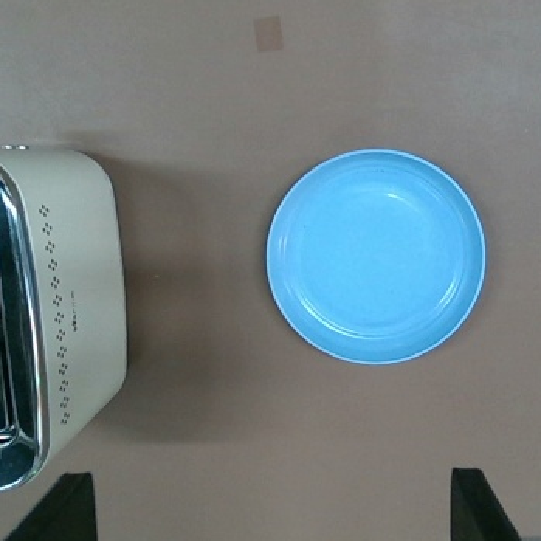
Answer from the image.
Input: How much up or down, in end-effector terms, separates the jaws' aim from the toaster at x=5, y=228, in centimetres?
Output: up: 5.9
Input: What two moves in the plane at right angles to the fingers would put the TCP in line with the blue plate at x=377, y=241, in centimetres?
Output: right: 6.8 / up: 4.0
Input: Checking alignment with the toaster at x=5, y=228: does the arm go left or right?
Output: left
